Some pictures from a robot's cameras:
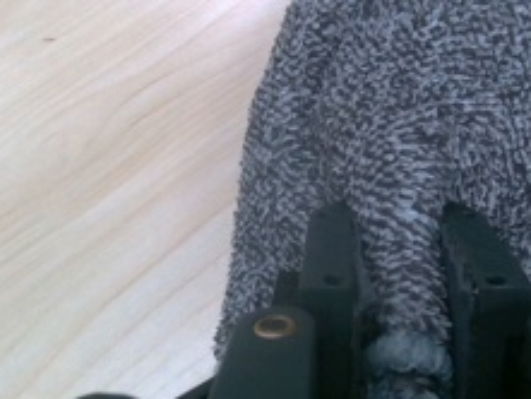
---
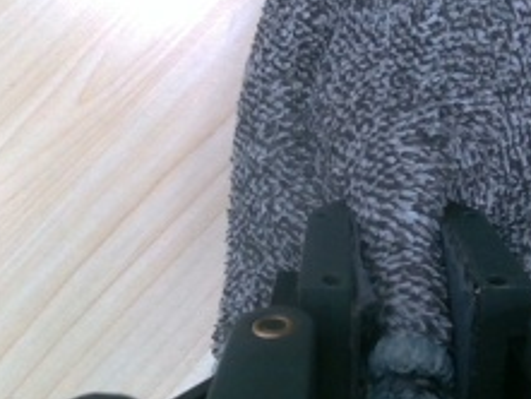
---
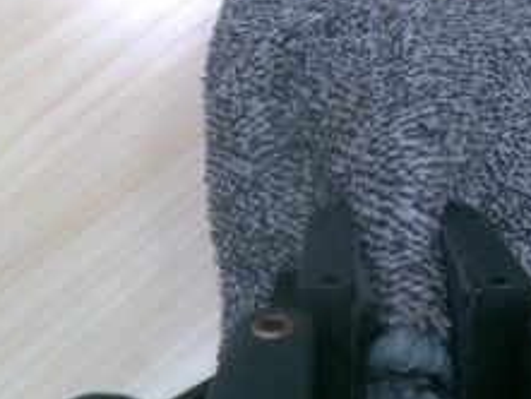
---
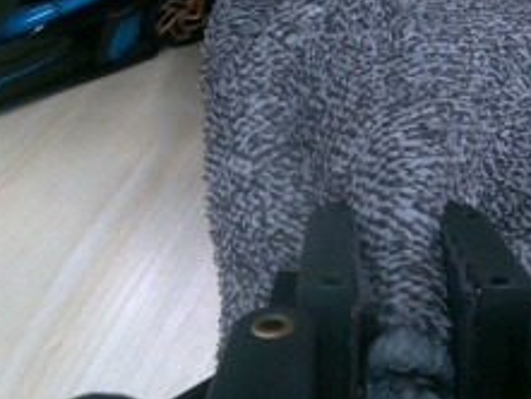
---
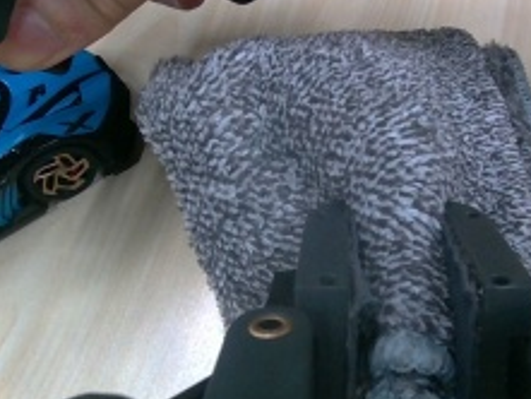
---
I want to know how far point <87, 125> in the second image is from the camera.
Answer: 20 cm
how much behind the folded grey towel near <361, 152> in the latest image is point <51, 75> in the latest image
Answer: 8 cm
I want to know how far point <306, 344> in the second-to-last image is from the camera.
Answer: 7 cm
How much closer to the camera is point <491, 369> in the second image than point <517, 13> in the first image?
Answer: 4 cm
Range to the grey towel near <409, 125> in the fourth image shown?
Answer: 10 cm
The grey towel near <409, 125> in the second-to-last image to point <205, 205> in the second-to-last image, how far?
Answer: 7 cm
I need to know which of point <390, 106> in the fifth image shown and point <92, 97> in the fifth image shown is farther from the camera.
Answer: point <92, 97> in the fifth image shown
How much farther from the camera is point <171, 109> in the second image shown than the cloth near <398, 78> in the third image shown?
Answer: 9 cm
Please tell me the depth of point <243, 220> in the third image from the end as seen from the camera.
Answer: 12 cm
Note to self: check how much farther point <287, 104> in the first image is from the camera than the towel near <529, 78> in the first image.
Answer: 3 cm
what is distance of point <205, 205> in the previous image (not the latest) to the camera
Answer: 15 cm
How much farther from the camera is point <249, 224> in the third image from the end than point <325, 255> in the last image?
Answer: 3 cm
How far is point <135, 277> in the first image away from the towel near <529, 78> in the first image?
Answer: 12 cm
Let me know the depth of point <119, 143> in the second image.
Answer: 20 cm
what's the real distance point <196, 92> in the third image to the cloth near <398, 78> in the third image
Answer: 10 cm
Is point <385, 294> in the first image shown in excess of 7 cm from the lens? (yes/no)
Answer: yes
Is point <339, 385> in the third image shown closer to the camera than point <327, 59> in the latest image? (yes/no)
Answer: yes
